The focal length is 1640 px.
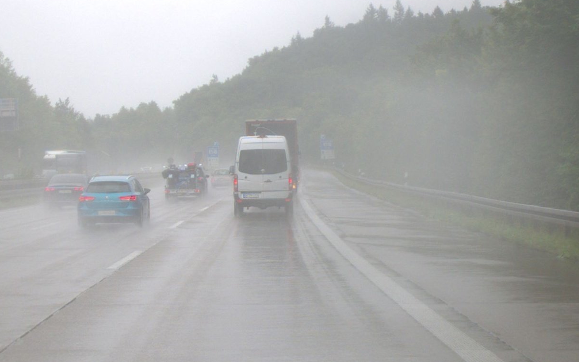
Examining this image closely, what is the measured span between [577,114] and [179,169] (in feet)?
105

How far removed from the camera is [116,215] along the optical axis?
42416mm

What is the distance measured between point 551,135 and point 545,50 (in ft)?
28.2

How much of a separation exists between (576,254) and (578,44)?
20878mm

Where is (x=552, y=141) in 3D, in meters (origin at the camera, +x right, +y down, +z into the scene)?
(9.12, -1.36, 57.20)

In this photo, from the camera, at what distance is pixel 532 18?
5059cm

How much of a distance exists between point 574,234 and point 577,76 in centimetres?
1537

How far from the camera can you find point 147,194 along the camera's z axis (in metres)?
42.7

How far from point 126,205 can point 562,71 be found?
60.6 ft

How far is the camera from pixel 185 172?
261 ft

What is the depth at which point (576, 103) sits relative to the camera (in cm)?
5071

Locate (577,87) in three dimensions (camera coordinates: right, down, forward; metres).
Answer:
(8.78, -2.82, 50.39)

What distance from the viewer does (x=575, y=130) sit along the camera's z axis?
5491cm

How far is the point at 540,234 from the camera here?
34922 mm

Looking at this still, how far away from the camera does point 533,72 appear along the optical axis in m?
56.3

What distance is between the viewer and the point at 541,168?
190 ft

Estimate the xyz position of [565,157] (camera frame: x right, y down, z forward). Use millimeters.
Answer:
(9074, -786, 54342)

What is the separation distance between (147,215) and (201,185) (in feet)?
121
